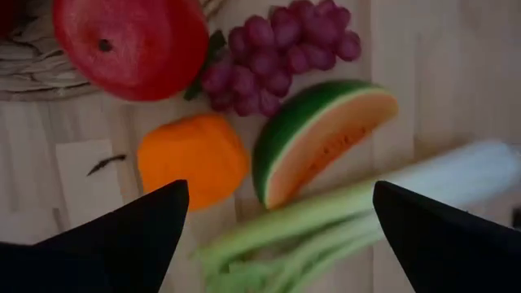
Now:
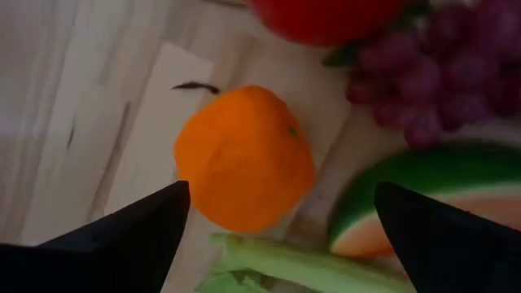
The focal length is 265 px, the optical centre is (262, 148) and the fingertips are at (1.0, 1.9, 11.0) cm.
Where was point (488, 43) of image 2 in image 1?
[263, 44]
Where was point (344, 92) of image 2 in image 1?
[211, 108]
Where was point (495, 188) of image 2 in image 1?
[320, 113]
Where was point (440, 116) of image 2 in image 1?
[271, 92]
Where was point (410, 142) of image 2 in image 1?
[266, 114]
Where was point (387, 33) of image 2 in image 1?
[210, 66]
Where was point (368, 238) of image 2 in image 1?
[281, 185]
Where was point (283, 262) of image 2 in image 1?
[245, 236]
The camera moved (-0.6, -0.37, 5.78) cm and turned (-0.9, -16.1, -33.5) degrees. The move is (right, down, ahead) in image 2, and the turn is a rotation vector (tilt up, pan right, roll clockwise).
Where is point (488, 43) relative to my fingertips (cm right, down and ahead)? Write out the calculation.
In image 1: (263, 44)
Lens distortion: small
Corrected for the turn = (263, 44) rotated by (0.9, 16.1, 33.5) degrees = (400, 73)
Disparity in x = 400 - 488 = -88 px
Pixels from centre = 400 - 262 = 138 px
Depth = (focal length * move right - pixels from centre * move ahead) / disparity = (265 * (-0.6) - 138 * 5.78) / (-88) = (-159 - 797.64) / (-88) = -956.64 / (-88) = 10.9 cm
Right of the camera ≈ 9.5 cm
Down from the camera ≈ -4.4 cm
Offset = (right, down, depth) - fingertips = (9.5, -4.4, 10.9) - (1.0, 1.9, 11.0) = (8.5, -6.3, -0.1) cm
Would the fingertips close on that exact spot? no
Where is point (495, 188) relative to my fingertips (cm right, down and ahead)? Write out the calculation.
In image 1: (320, 113)
Lens distortion: small
Corrected for the turn = (320, 113) rotated by (0.9, 16.1, 33.5) degrees = (414, 170)
Disparity in x = 414 - 495 = -81 px
Pixels from centre = 414 - 262 = 152 px
Depth = (focal length * move right - pixels from centre * move ahead) / disparity = (265 * (-0.6) - 152 * 5.78) / (-81) = (-159 - 878.56) / (-81) = -1037.56 / (-81) = 12.8 cm
Right of the camera = (x - centre x) * depth / focal length = (495 - 262) * 12.8 / 265 = 11.3 cm
Down from the camera = (y - centre y) * depth / focal length = (188 - 148) * 12.8 / 265 = 1.9 cm
Offset = (right, down, depth) - fingertips = (11.3, 1.9, 12.8) - (1.0, 1.9, 11.0) = (10.3, 0.0, 1.8) cm
Would the fingertips close on that exact spot? no
